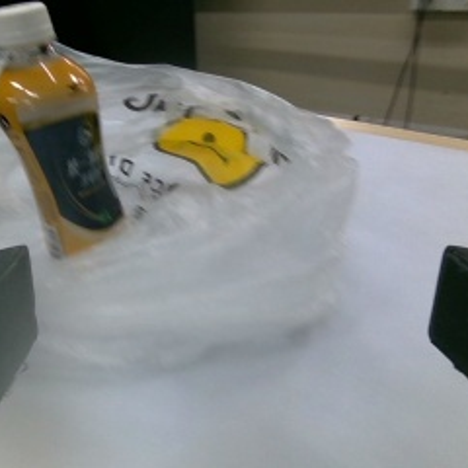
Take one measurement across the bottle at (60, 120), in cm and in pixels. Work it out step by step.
Real size ≈ 5.4 cm
Endpoints: (10, 141), (98, 106)
Size in the image = sqrt((98 - 10)^2 + (141 - 106)^2) = 95 px
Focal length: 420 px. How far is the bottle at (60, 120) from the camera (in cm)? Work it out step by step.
Distance = focal length * real size / size in the image = 420 * 5.4 / 95 = 23.9 cm
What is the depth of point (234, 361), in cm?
22.2
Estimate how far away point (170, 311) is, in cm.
24.2
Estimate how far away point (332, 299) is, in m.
0.25
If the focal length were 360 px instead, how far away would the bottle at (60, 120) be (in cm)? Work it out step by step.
Distance = focal length * real size / size in the image = 360 * 5.4 / 95 = 20.5 cm
